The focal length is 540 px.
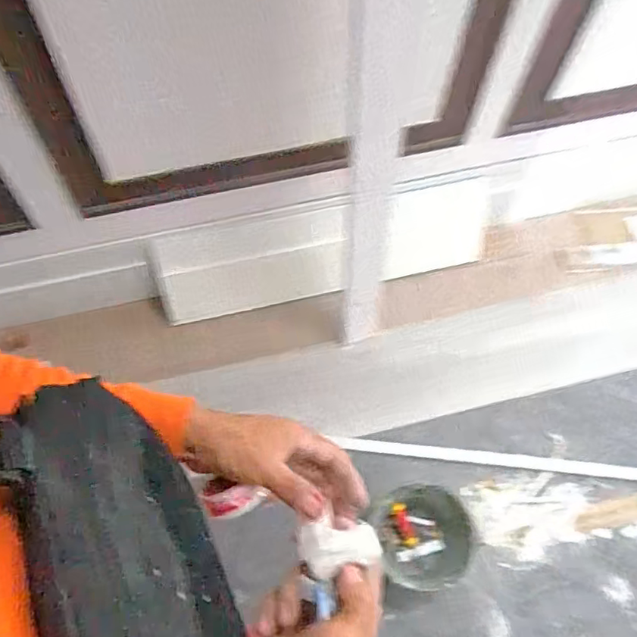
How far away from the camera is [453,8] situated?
1.100 metres

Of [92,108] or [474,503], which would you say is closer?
[92,108]

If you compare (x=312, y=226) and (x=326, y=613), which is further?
(x=312, y=226)

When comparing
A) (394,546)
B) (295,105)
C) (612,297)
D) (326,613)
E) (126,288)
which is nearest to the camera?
(326,613)

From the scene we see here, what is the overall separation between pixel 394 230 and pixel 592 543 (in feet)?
3.245

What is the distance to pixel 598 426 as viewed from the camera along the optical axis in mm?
1508

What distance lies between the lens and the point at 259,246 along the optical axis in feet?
5.036

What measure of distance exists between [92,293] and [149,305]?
164 millimetres

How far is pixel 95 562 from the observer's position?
0.842ft

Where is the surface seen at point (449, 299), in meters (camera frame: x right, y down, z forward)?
(0.397, -0.054, 1.682)

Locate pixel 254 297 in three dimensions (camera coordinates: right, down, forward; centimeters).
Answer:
(-19.3, -6.1, 163.2)

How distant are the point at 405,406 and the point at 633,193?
104.8 cm

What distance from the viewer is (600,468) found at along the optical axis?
1.460 meters

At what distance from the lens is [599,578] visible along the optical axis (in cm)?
133.3

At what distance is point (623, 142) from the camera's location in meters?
1.626

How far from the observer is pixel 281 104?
3.908ft

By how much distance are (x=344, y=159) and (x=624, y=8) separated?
2.254ft

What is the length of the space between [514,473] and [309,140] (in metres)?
0.999

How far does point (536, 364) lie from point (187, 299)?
1.042 metres

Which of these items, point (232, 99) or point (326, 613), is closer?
point (326, 613)

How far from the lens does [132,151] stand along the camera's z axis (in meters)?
1.204

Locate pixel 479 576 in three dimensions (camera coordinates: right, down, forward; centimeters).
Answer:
(40.3, 64.8, 133.2)

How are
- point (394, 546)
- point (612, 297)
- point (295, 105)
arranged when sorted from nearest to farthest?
point (295, 105)
point (394, 546)
point (612, 297)
